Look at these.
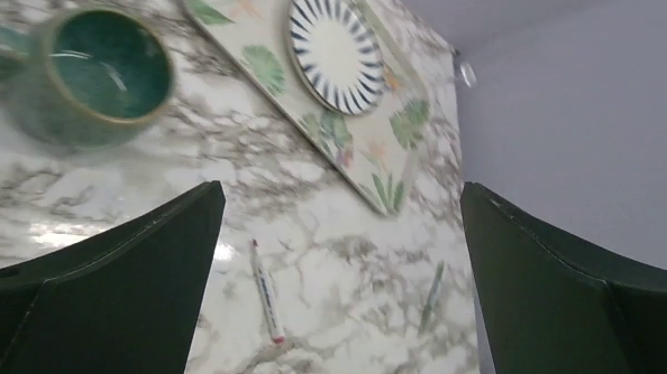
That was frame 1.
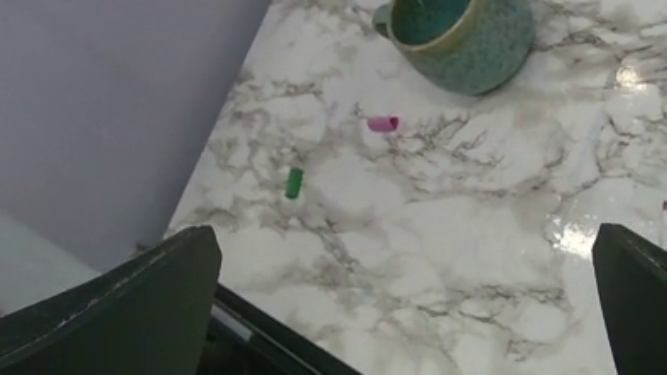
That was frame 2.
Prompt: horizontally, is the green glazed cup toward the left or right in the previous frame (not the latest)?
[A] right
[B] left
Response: [B]

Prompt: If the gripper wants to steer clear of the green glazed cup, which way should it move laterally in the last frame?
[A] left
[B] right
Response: [A]

